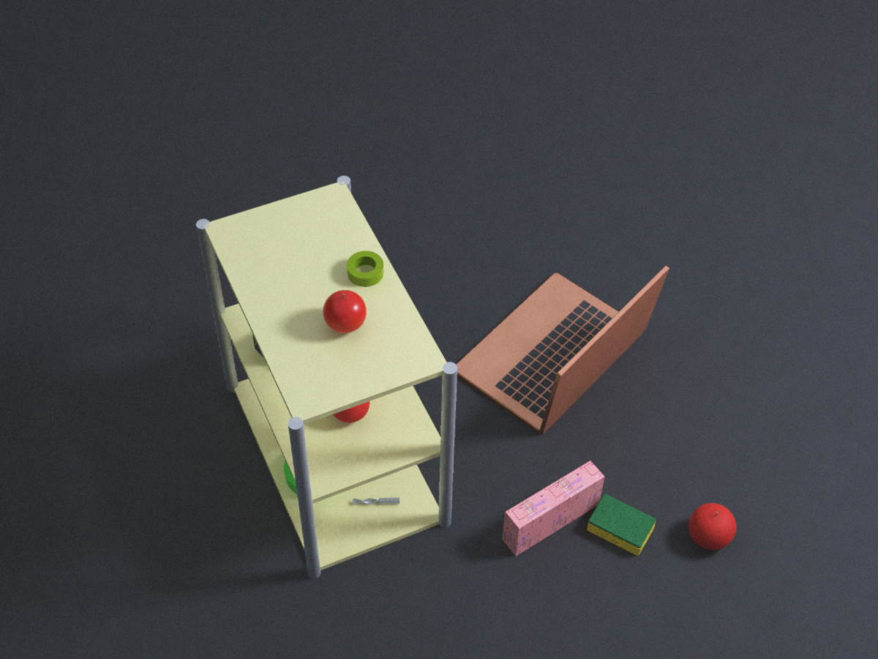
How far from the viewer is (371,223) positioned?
2.646 metres

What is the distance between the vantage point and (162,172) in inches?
107.30

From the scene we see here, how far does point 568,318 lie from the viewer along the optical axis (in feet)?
8.166

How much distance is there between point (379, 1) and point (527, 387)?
3.711ft

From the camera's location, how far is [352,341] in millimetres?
1923

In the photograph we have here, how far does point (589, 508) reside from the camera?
7.359 ft

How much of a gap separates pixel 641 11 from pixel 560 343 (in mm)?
995

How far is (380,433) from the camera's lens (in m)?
2.077

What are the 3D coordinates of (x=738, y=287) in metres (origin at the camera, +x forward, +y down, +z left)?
(2.557, -0.080, -0.570)

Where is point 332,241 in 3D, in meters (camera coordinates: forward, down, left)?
(2.040, -0.133, 0.162)

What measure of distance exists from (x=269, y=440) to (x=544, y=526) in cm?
49.9

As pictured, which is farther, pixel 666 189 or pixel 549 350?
pixel 666 189

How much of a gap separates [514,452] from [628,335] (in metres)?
0.299

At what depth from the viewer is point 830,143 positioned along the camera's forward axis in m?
2.804

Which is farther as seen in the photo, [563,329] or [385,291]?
[563,329]

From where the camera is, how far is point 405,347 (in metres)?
1.918

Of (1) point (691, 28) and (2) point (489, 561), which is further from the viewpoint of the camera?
(1) point (691, 28)

